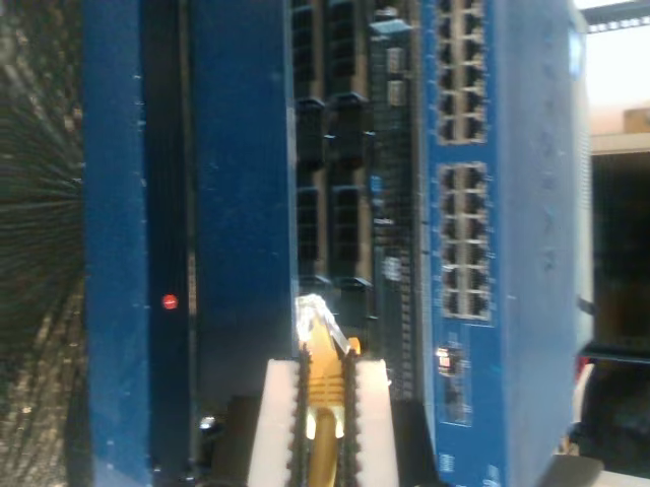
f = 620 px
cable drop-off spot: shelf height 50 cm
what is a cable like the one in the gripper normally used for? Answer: connecting network devices
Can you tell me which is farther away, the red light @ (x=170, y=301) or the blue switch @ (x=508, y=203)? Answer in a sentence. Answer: When the red light @ (x=170, y=301) and the blue switch @ (x=508, y=203) are compared by camera distance, the farther is the red light.
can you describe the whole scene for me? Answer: the view is turned sideways and a bit blurry, showing blue and black electronic equipment with rows of ports on one blue unit. at the bottom, two gripper fingers hold a yellow cable with a shiny clear plug. there's a dark, streaky surface on the left and a brighter cluttered background on the right.
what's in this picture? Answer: a gripper is holding a yellow cable with a clear plug in front of some blue and black networking gear.
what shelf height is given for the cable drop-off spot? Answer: 50 cm
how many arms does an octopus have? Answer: eight
